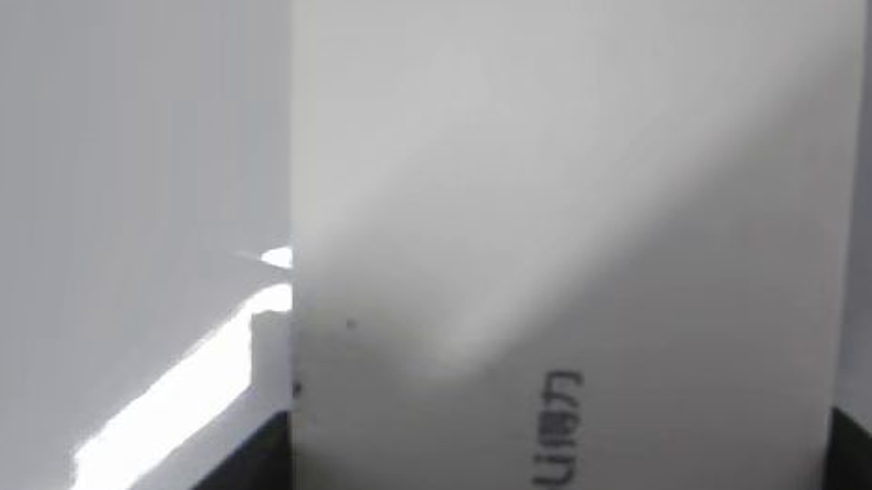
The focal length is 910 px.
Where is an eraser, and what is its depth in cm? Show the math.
Pixel: (565, 235)
Edges: (295, 305), (841, 314)
Size in the image = √((841 - 295)² + (314 - 305)²) = 546 px
Actual size ≈ 5.9 cm
Distance from the camera = focal length × actual size / size in the image = 910 × 5.9 / 546 = 9.8 cm
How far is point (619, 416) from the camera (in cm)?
10.1
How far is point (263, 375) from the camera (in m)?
0.138
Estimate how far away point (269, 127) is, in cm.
13.1
